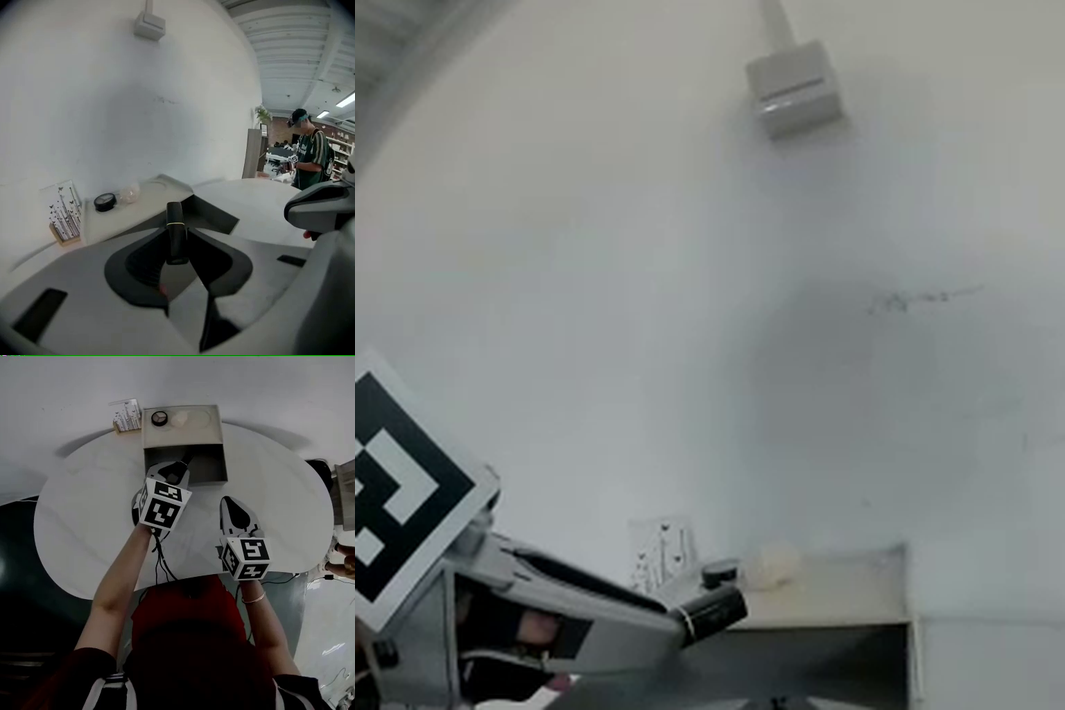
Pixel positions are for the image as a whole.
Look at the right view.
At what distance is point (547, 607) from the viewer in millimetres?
133

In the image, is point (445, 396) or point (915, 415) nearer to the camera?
point (915, 415)

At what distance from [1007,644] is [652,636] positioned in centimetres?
31.2

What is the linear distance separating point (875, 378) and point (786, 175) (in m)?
0.240

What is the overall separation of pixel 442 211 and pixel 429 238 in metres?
0.063

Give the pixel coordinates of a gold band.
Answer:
(686, 619)

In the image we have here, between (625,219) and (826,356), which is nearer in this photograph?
(826,356)

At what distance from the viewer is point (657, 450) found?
0.474 meters

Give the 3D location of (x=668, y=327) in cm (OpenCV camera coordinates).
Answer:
(-4.8, -3.3, 49.0)

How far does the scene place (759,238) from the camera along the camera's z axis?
452mm

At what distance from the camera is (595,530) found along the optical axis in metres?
0.504

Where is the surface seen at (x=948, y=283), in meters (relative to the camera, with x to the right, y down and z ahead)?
(0.216, -0.078, 0.354)

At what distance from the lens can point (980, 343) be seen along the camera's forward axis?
1.087 feet

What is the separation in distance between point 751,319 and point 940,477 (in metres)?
0.249

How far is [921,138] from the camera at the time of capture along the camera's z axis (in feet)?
1.276

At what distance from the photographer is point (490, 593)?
12.2cm

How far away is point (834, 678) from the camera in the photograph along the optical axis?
8.87 inches

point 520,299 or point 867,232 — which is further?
point 520,299
